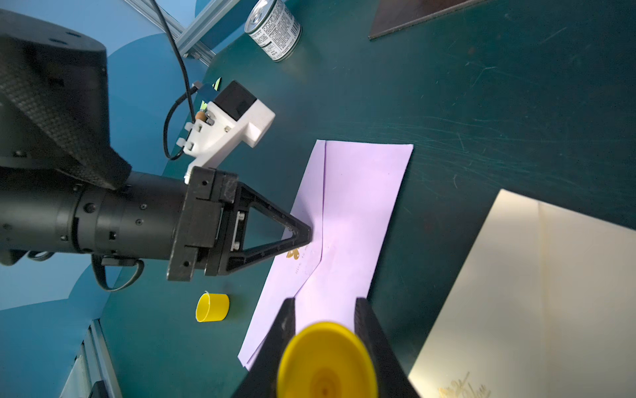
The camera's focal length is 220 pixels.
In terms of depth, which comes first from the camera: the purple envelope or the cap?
The nearer one is the purple envelope.
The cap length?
3.8 cm.
